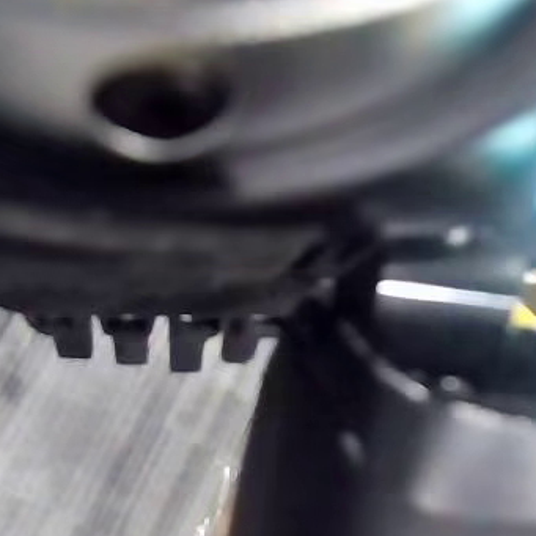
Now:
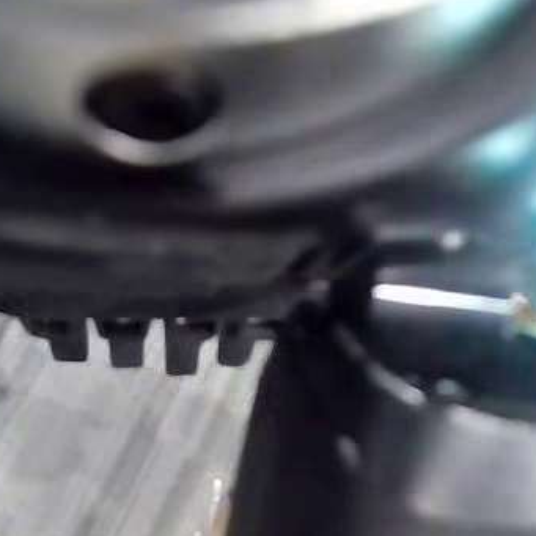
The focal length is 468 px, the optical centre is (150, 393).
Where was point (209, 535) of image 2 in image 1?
[218, 522]
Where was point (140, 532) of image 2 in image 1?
[148, 518]
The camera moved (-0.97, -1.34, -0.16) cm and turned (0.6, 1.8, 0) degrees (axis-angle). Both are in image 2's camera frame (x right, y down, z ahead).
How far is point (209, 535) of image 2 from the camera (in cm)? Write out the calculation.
Match in image 1: (218, 522)
Lens distortion: small
With the camera's turn undone = (218, 522) rotated by (-0.6, -1.8, 0) degrees = (203, 527)
Shift in y = 527 - 535 = -8 px, too small to triangulate
Depth: about 73.0 cm
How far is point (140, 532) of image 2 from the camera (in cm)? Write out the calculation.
Match in image 1: (148, 518)
Lens distortion: small
With the camera's turn undone = (148, 518) rotated by (-0.6, -1.8, 0) degrees = (133, 523)
Shift in y = 523 - 532 = -9 px, too small to triangulate
Depth: about 73.0 cm
